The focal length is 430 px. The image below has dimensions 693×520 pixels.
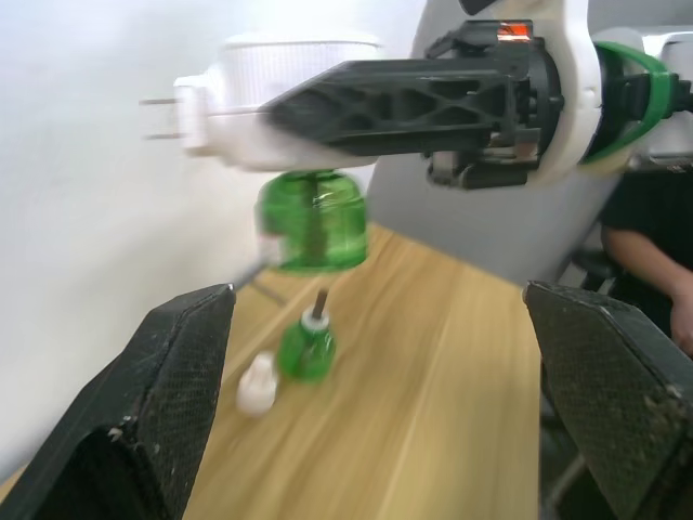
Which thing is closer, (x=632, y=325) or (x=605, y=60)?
(x=632, y=325)

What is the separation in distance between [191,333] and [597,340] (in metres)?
0.07

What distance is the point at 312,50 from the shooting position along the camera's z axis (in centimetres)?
12.0

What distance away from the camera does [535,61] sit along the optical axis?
0.461ft

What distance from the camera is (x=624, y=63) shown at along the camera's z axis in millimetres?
156

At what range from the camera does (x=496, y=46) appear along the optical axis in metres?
0.14

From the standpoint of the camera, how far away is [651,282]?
880 millimetres

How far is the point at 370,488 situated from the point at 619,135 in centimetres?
24.0

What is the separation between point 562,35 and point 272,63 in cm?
9.8

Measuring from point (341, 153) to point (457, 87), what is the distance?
0.04 metres

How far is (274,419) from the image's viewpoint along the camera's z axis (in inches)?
11.47

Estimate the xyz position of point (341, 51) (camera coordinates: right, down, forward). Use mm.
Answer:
(-1, -58, 121)

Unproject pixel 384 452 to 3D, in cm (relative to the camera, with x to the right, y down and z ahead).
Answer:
(2.8, 13.5, 29.5)

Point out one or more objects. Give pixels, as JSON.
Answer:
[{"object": "green liquid bottle", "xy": [314, 222]}]

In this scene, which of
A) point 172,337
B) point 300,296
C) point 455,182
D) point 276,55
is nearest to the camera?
point 172,337

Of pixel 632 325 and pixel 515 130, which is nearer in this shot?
pixel 632 325

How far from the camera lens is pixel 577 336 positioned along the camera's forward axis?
80 mm

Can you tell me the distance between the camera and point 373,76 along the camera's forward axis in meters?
0.12
